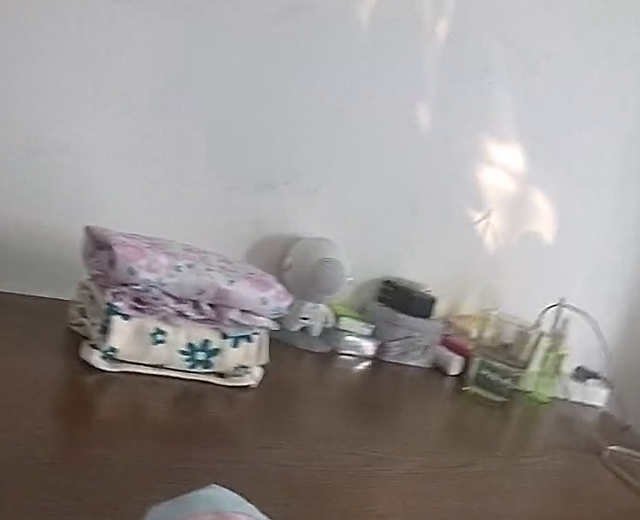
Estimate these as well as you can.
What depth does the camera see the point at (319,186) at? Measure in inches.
33.4 inches

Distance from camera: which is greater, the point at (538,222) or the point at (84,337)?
the point at (538,222)

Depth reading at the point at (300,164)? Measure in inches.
32.6 inches

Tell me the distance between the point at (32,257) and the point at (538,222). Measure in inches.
30.8 inches

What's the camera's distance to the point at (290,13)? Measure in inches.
30.5 inches

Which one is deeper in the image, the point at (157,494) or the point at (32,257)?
the point at (32,257)

